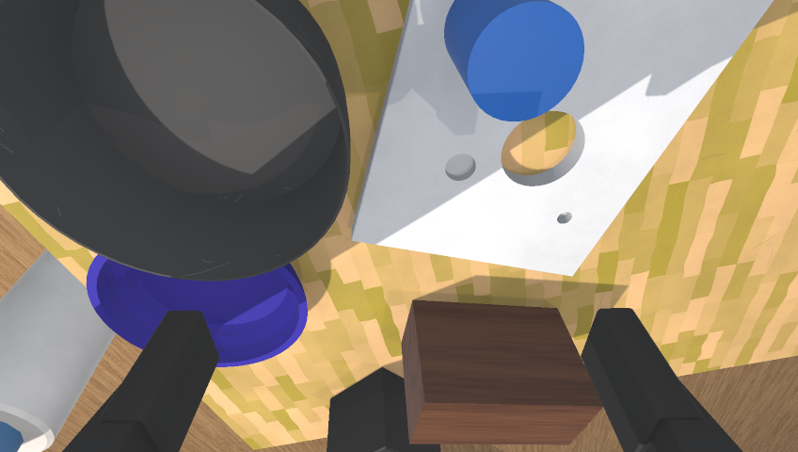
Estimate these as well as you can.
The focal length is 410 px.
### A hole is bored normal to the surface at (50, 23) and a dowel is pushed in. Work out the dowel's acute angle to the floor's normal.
84°

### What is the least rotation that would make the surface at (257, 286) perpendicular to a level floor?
90°

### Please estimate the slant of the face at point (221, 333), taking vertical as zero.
29°

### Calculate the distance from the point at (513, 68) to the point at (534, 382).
18 cm

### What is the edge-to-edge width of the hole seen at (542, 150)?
4 cm

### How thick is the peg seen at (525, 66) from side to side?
3 cm

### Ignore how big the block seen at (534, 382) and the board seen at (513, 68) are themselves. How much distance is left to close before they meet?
4 cm

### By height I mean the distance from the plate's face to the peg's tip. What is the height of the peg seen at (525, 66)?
5 cm

